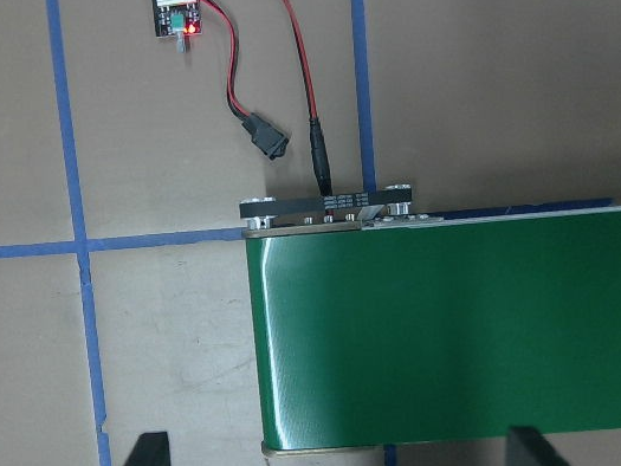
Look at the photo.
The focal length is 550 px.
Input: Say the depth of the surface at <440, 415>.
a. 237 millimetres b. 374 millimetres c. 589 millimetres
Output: b. 374 millimetres
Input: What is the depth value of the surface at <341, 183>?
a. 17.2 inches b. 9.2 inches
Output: a. 17.2 inches
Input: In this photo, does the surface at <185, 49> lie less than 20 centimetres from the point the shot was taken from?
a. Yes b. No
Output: b. No
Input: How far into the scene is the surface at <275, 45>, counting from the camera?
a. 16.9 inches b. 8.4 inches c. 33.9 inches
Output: a. 16.9 inches
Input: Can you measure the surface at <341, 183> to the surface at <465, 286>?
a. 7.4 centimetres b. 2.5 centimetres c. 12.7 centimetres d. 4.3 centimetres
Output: c. 12.7 centimetres
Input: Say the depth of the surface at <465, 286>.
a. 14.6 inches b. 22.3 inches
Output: a. 14.6 inches
